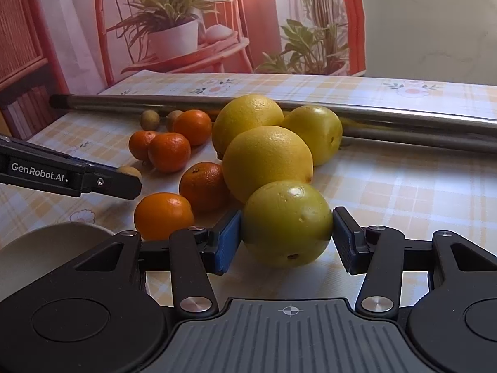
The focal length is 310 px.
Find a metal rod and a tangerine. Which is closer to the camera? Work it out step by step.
Metal rod: at (449, 131), depth ≈ 21.5 cm
Tangerine: at (169, 152), depth ≈ 25.4 cm
Depths: 21.5 < 25.4
Closer to the camera: metal rod
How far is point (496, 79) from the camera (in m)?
1.085
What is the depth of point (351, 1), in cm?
103.3
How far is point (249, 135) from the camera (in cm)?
19.3
